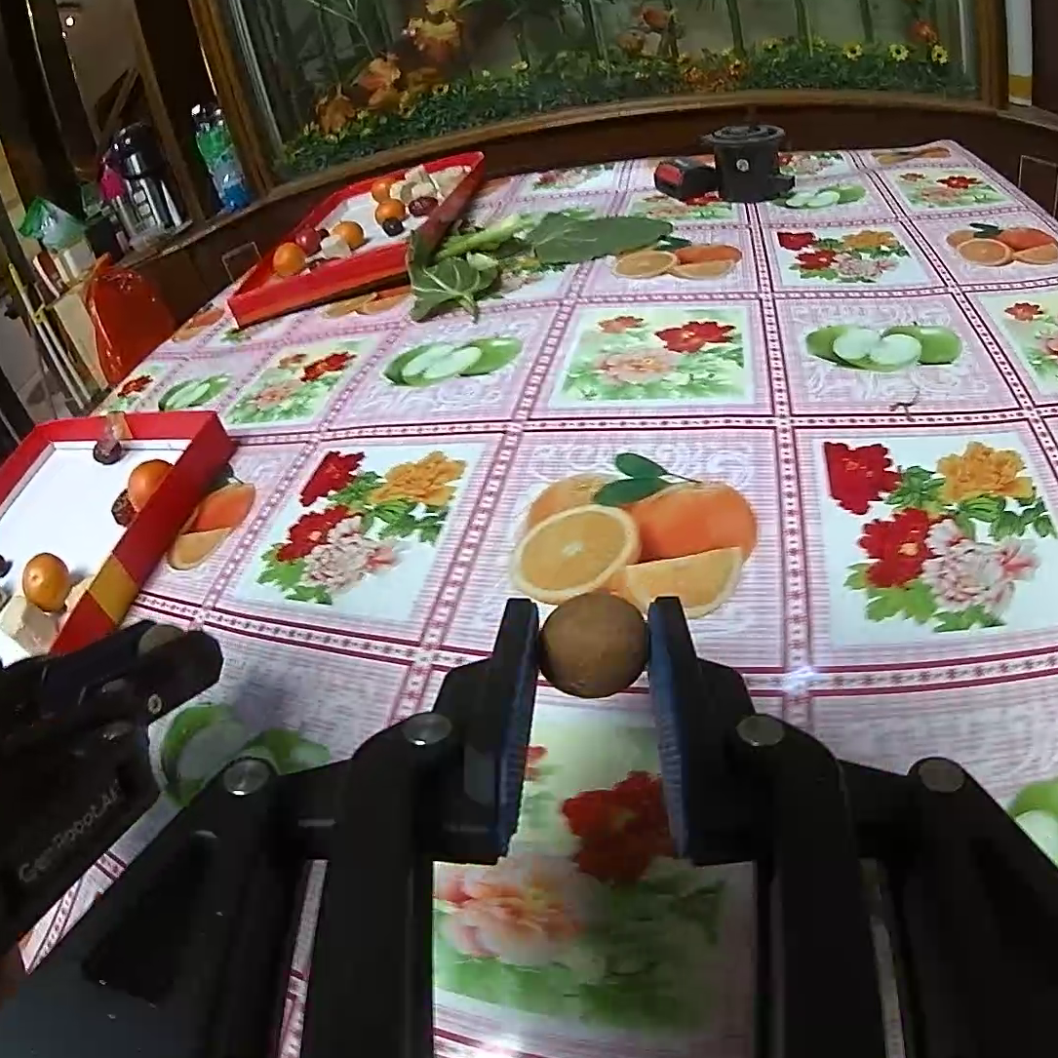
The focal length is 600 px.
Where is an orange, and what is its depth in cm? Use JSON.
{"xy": [581, 547], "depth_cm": 22.1}
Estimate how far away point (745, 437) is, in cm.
24.8
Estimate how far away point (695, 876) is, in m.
0.127
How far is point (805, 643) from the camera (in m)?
0.173
